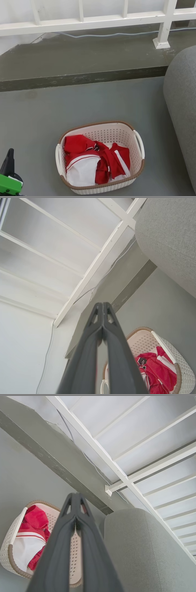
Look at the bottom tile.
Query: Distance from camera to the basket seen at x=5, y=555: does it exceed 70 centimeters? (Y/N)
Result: N.
